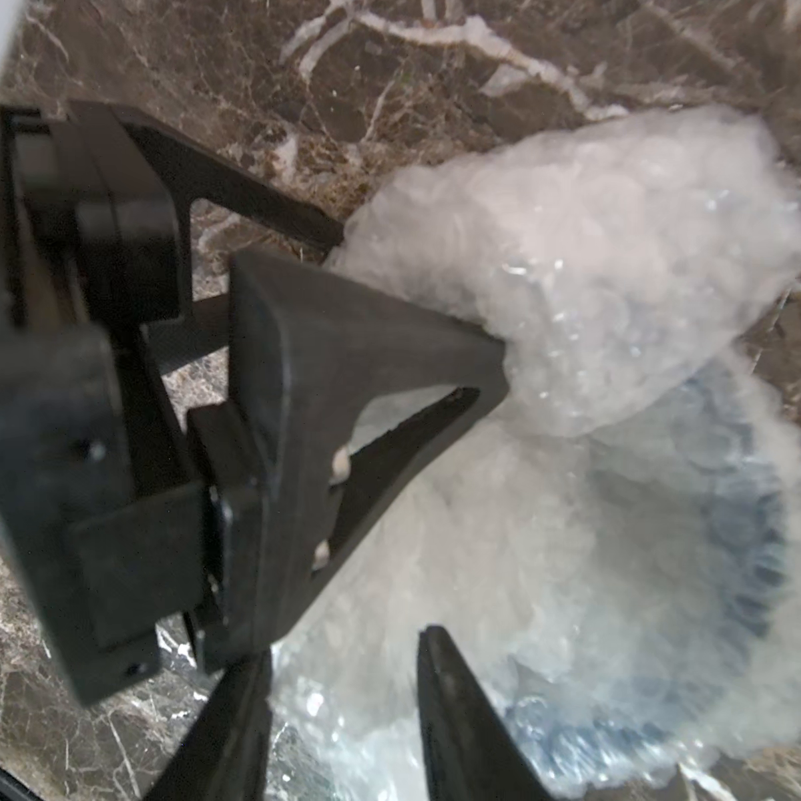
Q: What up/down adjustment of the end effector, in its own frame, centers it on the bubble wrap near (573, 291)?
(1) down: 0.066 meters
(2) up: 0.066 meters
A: 2
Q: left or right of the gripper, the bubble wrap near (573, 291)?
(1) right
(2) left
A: 1
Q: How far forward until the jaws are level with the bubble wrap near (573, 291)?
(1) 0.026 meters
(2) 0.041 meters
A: 1
